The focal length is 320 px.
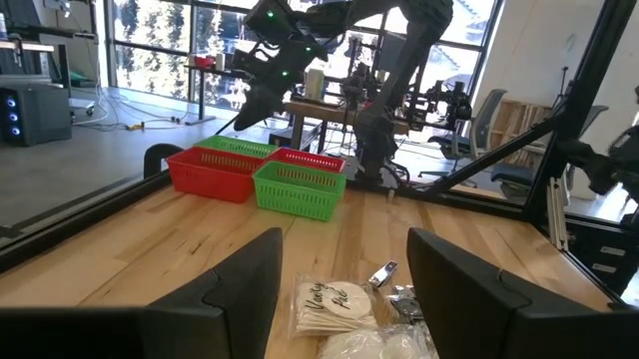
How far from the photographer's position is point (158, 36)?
4103mm

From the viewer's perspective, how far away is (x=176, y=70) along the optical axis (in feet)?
13.84

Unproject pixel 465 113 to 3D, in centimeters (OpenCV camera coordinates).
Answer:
(84.4, -40.7, 188.8)

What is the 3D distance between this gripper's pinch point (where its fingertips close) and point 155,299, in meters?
0.30

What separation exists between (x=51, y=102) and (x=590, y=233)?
3892 mm

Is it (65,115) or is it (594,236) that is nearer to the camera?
(594,236)

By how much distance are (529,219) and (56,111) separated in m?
3.81

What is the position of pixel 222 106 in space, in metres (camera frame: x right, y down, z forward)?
(-1.301, -1.001, 4.226)

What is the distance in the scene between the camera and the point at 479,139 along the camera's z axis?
318.7 cm

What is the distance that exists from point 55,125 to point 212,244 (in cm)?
355.7

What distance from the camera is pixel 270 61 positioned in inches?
21.72

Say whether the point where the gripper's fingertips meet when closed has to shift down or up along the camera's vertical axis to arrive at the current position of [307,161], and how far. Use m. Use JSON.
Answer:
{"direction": "up", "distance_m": 0.066}

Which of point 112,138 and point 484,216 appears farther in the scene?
point 112,138

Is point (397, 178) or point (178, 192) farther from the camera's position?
point (397, 178)

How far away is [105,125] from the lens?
3.70m

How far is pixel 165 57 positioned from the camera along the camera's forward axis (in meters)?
4.18

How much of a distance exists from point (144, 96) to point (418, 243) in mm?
5066

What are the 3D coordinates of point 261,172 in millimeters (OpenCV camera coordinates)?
(-105, -19, 565)

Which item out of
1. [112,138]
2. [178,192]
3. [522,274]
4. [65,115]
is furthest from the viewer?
[112,138]

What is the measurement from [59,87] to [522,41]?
16.390ft

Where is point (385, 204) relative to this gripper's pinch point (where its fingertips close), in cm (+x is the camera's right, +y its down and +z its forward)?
(12.2, 2.7, 55.5)

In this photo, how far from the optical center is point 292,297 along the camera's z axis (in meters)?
0.36

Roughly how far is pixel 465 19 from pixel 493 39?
41.6cm

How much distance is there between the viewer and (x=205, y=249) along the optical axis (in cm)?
41.8

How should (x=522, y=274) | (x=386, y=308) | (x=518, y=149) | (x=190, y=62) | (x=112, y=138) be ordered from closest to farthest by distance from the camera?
(x=386, y=308) → (x=522, y=274) → (x=518, y=149) → (x=112, y=138) → (x=190, y=62)

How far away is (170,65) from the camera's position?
4206 mm

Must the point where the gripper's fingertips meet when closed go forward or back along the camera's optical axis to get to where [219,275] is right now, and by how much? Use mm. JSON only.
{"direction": "back", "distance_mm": 40}
